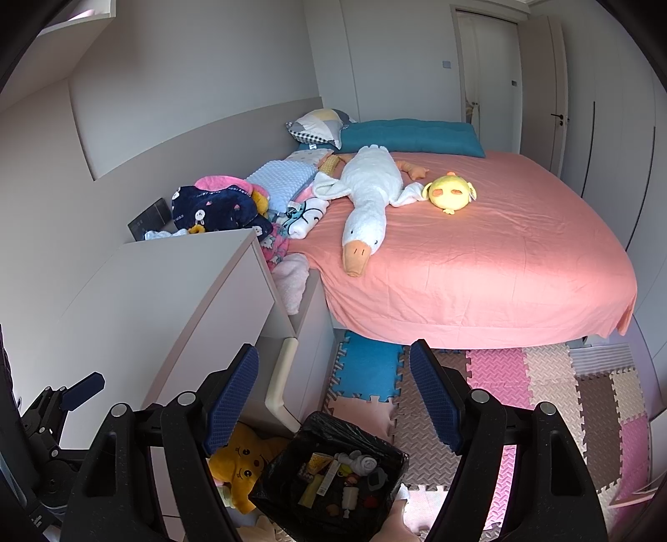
Estimate, in the real 3D scene, the distance from the yellow plush toy at (241, 463) to the bin at (329, 479).
About 28.8 centimetres.
Camera-wise, pixel (537, 174) or the yellow plush toy at (241, 463), which is closer?
Looks like the yellow plush toy at (241, 463).
whats closer to the camera pixel (188, 112) or pixel (426, 86)
Looks like pixel (188, 112).
Say the depth of the bin at (329, 479).
Around 64.6 centimetres.
Is distance camera to pixel (417, 197) smaller than 70 centimetres? Yes or no?
No
Compare the depth of pixel (274, 269) and pixel (319, 155); which is closer to the camera?
Pixel (274, 269) is in front.
What's the depth to pixel (468, 219)?
87.3 centimetres from the camera.
